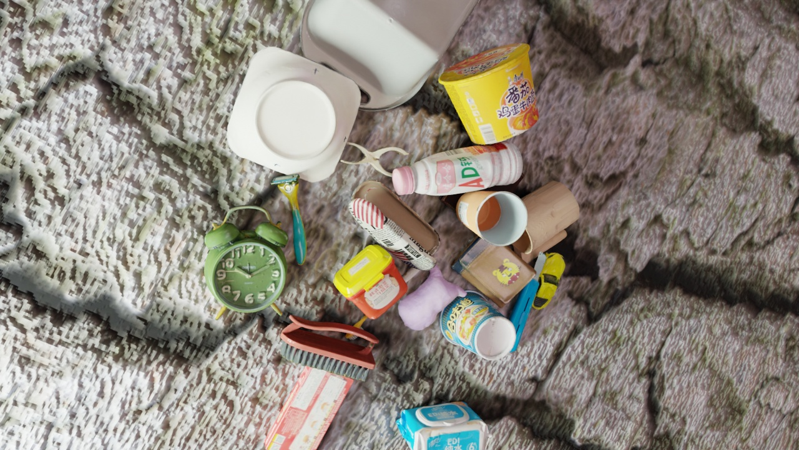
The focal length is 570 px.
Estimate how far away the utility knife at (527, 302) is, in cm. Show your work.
Edge pixels: (545, 254), (511, 351)
Actual size across the view ≈ 17.3 cm
Apparent size = √((545 − 511)² + (351 − 254)²) = 103 px
Distance = focal length × actual size / apparent size = 570 × 17.3 / 103 = 95.7 cm
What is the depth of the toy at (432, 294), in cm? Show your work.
Edge pixels: (449, 282), (405, 326)
Actual size across the view ≈ 10.0 cm
Apparent size = √((449 − 405)² + (326 − 282)²) = 62 px
Distance = focal length × actual size / apparent size = 570 × 10.0 / 62 = 91.9 cm
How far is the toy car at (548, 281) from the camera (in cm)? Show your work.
Edge pixels: (556, 252), (541, 309)
Actual size across the view ≈ 10.1 cm
Apparent size = √((556 − 541)² + (309 − 252)²) = 59 px
Distance = focal length × actual size / apparent size = 570 × 10.1 / 59 = 97.6 cm
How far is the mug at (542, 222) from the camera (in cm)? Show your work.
Edge pixels: (512, 245), (577, 200)
Actual size across the view ≈ 13.1 cm
Apparent size = √((577 − 512)² + (245 − 200)²) = 79 px
Distance = focal length × actual size / apparent size = 570 × 13.1 / 79 = 94.5 cm
